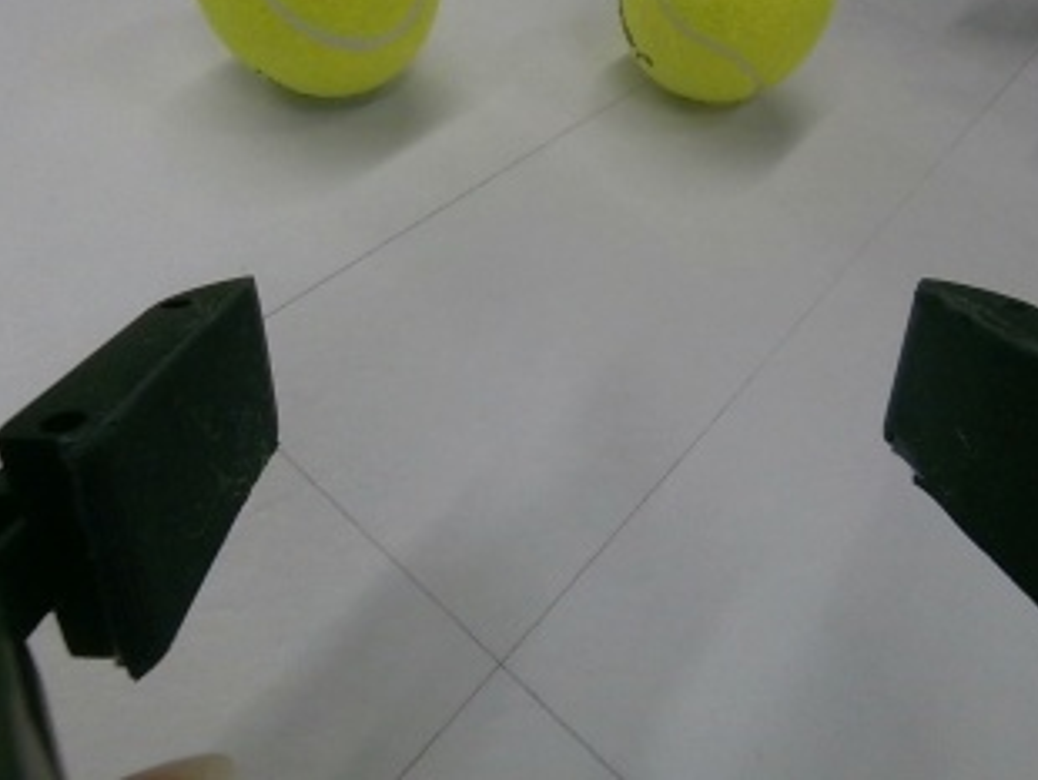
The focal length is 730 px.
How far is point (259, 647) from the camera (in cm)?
12.5
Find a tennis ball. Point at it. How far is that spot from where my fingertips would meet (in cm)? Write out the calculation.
Where the fingertips would meet: at (567, 347), depth ≈ 10.8 cm
Tennis ball: at (326, 35), depth ≈ 18.5 cm
Ahead = object depth − fingertip depth = 18.5 − 10.8 = 7.7 cm
Right of the fingertips ≈ -5.8 cm
Down from the fingertips ≈ -8.3 cm
Straight-line distance = √(ahead² + right² + down²) = √(7.7² + (-5.8)² + (-8.3)²) = 12.7 cm
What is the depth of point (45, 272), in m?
0.167
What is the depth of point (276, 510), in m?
0.140
